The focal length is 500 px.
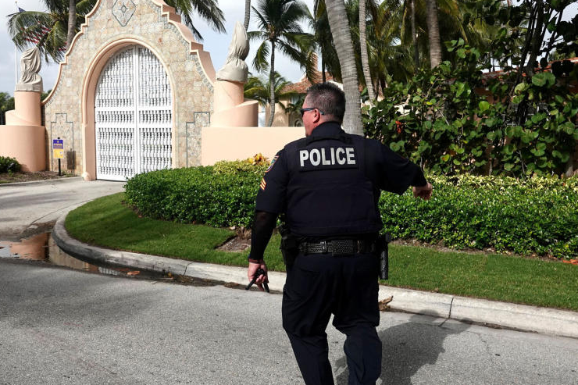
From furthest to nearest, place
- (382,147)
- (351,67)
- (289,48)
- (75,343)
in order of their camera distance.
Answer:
(289,48) → (351,67) → (75,343) → (382,147)

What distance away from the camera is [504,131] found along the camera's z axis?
8.06 m

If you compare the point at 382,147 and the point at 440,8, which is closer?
the point at 382,147

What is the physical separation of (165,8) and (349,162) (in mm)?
14198

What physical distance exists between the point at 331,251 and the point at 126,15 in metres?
15.6

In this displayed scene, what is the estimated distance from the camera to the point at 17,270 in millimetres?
6351

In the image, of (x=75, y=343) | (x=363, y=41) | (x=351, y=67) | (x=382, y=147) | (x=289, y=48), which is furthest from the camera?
(x=289, y=48)

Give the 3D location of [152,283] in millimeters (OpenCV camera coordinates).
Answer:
(-1574, 1047, 5878)

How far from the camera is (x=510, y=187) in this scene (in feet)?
24.1

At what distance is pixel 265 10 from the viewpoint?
88.2 ft

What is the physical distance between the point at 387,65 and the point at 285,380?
3141 cm

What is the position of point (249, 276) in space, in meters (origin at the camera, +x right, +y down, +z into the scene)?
(-0.22, 0.46, 2.77)

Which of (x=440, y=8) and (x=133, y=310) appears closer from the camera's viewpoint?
(x=133, y=310)

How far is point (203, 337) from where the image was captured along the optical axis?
405 cm

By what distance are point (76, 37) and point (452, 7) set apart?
47.3 ft

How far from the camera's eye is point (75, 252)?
7726 millimetres

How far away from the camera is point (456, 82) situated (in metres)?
8.38

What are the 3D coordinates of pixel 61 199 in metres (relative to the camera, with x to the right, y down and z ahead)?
(-5.79, 0.18, 12.98)

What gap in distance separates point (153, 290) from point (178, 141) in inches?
398

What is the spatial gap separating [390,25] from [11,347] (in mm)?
24850

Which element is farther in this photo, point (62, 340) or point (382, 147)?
point (62, 340)

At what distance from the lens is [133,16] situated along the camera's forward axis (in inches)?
621

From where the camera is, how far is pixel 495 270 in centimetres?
545
